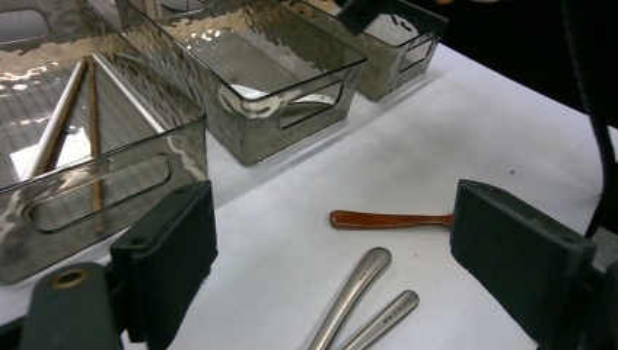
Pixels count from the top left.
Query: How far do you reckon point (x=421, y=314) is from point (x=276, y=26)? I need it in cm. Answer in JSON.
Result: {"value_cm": 36.6}
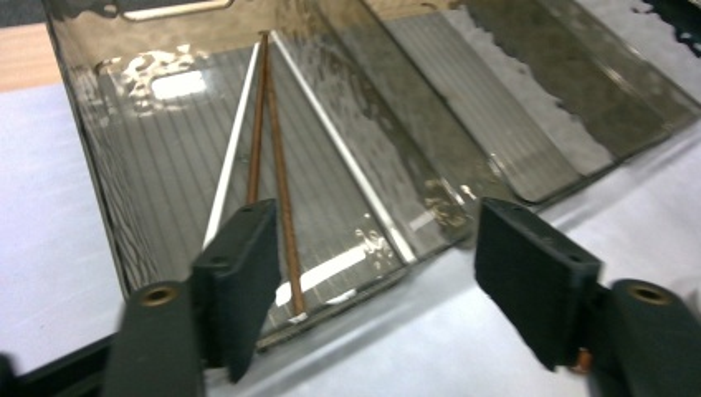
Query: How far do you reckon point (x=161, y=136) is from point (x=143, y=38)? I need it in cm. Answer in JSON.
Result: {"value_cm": 9.4}
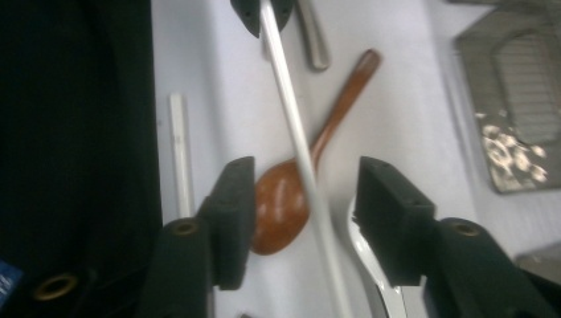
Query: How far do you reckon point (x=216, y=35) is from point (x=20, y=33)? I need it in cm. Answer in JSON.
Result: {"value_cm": 12.5}
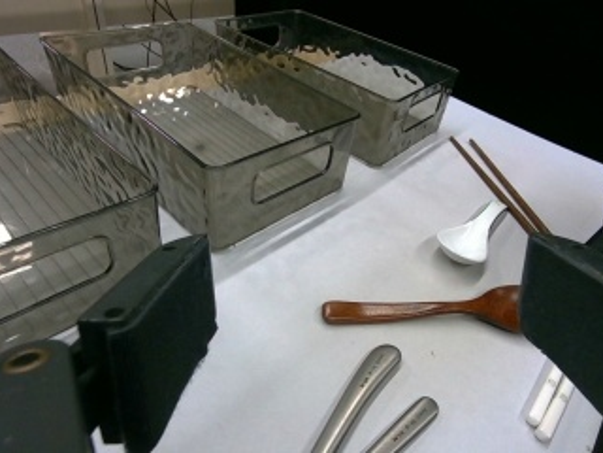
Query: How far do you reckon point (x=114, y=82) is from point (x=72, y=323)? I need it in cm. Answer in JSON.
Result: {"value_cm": 30.0}
